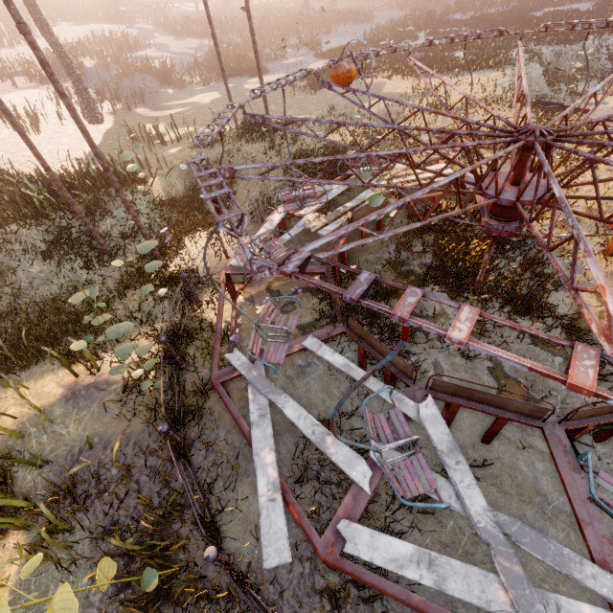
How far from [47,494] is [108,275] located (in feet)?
21.6

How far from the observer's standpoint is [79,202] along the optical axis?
429 inches

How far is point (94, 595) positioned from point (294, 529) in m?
3.05

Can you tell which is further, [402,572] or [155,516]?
[155,516]

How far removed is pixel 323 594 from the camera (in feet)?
12.4

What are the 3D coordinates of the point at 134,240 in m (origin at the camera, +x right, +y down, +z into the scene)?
(-6.03, -2.30, 10.75)

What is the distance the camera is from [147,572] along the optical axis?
3.90 metres

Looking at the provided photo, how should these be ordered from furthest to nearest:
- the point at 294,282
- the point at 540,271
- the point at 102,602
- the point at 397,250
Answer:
the point at 294,282 > the point at 397,250 > the point at 540,271 > the point at 102,602

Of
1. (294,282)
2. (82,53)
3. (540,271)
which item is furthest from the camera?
(82,53)

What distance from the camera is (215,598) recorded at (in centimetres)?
402

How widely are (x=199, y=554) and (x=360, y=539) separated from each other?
2458 millimetres

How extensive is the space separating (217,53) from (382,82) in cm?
1128

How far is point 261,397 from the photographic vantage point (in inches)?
201

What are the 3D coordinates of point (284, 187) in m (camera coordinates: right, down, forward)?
(-0.80, -4.43, 11.38)

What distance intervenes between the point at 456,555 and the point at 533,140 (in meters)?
6.06

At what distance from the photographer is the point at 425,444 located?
5477mm

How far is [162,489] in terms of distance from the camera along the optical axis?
5164mm

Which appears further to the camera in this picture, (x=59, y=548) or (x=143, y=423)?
(x=143, y=423)

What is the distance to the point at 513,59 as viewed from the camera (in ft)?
57.2

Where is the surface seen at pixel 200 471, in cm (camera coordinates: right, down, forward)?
(-180, 281, 521)

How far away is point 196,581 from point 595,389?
533 centimetres

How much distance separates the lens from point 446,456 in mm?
4070

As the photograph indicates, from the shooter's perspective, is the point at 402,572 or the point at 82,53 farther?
the point at 82,53
